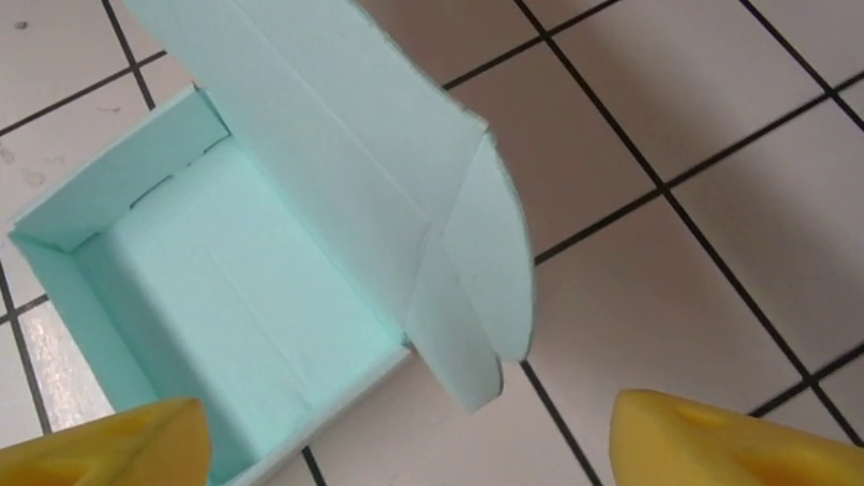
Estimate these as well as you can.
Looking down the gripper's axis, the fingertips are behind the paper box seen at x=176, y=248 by 0.17 m.
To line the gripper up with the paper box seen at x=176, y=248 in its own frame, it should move 0.11 m to the left and 0.07 m down.
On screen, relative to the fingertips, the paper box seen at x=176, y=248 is higher.
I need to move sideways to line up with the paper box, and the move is 0.11 m to the left.
